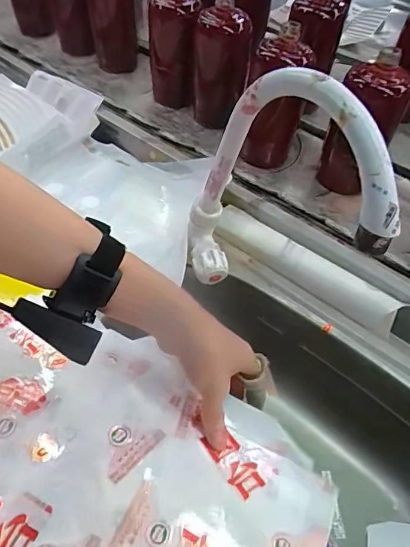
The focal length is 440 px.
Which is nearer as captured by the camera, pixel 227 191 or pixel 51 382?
pixel 51 382

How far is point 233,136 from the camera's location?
40.2 cm

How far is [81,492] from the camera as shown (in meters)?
0.367

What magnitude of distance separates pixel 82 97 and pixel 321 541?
670 mm

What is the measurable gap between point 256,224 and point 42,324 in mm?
327

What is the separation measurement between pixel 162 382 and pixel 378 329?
0.254 m

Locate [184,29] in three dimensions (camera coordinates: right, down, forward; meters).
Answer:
(-0.032, -0.375, 0.670)

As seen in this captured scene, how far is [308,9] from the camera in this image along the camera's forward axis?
662 mm

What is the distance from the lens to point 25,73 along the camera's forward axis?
0.790 metres

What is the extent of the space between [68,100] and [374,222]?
594 millimetres

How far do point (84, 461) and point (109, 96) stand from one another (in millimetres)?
603

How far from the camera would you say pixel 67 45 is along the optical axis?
0.872 meters

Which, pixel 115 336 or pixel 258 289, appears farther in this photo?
pixel 258 289

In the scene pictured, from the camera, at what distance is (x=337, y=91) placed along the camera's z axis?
0.972ft

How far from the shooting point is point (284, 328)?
56.7 centimetres

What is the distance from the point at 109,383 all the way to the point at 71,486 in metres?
0.095

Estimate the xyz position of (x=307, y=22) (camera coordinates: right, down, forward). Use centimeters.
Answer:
(15.5, -38.0, 66.5)

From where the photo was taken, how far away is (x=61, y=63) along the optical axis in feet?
2.743

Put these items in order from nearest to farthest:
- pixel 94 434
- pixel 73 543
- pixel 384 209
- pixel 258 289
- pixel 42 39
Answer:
1. pixel 384 209
2. pixel 73 543
3. pixel 94 434
4. pixel 258 289
5. pixel 42 39

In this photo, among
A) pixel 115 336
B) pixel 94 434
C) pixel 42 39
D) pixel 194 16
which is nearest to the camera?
pixel 94 434

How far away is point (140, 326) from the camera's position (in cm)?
37.0

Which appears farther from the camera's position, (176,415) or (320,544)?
(176,415)

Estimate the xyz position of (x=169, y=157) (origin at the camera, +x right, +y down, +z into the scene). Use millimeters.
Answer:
(-53, -175, 664)
